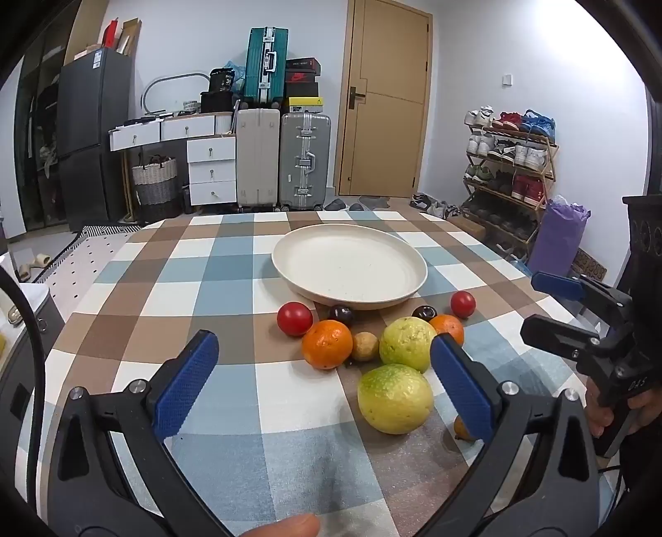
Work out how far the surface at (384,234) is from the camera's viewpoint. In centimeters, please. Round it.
Around 39 cm.
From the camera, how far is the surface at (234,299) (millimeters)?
Around 265 mm.
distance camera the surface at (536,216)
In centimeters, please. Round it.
Around 113 cm.
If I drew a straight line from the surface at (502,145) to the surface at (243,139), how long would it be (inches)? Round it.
Around 67 in.
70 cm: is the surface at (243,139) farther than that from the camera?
Yes.
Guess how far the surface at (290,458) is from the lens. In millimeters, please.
Around 125 mm.
